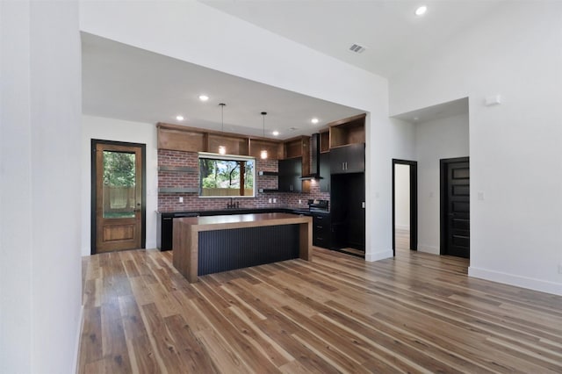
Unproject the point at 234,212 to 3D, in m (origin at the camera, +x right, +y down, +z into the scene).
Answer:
(-1.15, 0.65, 6.61)

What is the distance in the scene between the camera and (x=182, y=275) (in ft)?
13.4

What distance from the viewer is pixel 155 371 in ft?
6.41

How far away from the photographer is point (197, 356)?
6.98 feet

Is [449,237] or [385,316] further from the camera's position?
[449,237]

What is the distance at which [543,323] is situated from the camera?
2.72m

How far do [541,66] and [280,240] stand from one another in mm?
4635

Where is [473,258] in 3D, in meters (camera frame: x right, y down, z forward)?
(3.09, 1.15, 4.25)

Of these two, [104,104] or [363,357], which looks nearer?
[363,357]

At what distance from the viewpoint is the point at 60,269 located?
4.41 feet

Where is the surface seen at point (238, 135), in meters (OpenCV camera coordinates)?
(-1.10, -1.33, 6.86)

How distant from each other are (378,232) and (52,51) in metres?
5.31

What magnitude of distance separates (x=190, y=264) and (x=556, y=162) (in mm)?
5147

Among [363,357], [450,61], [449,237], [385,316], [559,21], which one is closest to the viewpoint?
[363,357]

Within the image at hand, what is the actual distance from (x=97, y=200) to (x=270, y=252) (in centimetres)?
370

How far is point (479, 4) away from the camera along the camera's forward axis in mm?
3898

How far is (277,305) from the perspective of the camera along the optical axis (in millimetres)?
3072

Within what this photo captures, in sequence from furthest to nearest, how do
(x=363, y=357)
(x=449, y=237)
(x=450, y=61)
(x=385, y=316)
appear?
(x=449, y=237)
(x=450, y=61)
(x=385, y=316)
(x=363, y=357)

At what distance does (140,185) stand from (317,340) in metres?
5.08

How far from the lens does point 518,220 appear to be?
3826mm

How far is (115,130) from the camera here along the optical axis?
5.61 meters

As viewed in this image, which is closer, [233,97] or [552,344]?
[552,344]

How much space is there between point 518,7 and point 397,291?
440 centimetres
